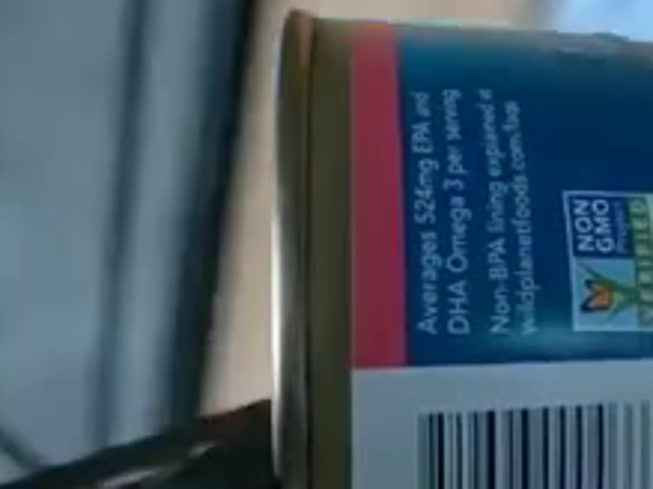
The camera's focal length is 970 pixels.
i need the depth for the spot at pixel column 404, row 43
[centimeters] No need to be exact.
Approx. 10 centimeters.
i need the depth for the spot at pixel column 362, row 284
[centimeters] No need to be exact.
Approx. 8 centimeters.
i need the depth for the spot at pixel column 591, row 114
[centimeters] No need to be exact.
Approx. 9 centimeters.
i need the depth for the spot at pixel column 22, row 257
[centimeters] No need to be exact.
Approx. 223 centimeters.
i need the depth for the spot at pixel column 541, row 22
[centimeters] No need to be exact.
Approx. 29 centimeters.
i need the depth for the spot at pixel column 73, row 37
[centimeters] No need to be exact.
Approx. 201 centimeters.
